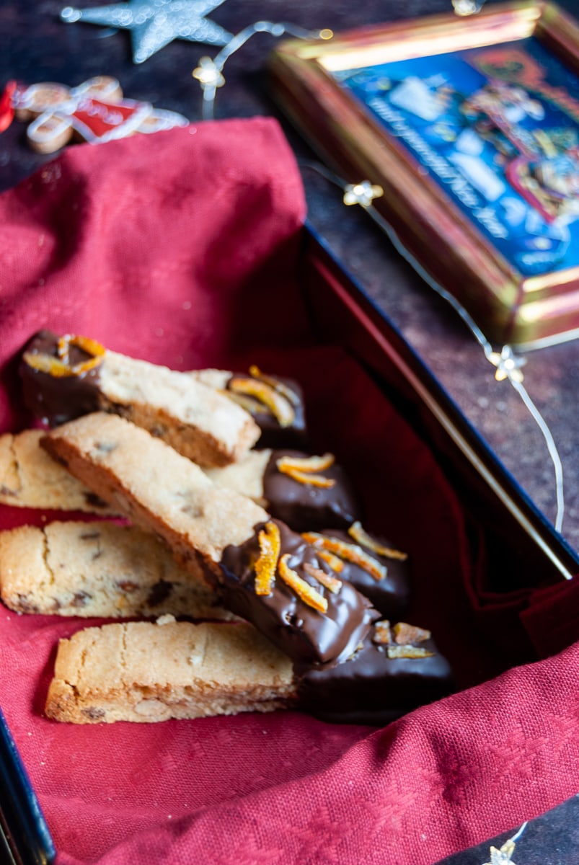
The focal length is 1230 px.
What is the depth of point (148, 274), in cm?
38.4
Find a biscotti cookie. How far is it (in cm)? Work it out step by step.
Position in the image: (236, 675)
Endpoints: (56, 675), (451, 675)
Size in the image = 451 − 56 = 395 px
Actual size ≈ 9.9 cm
Depth = focal length × actual size / size in the image = 1230 × 9.9 / 395 = 30.8 cm
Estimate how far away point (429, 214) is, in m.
0.43
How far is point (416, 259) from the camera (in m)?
0.44
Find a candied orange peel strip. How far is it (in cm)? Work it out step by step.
Position in the image: (347, 553)
Endpoints: (303, 532), (386, 572)
Size in the image = √((386 − 303)² + (572 − 532)²) = 92 px
Actual size ≈ 2.5 cm
Depth = focal length × actual size / size in the image = 1230 × 2.5 / 92 = 33.4 cm
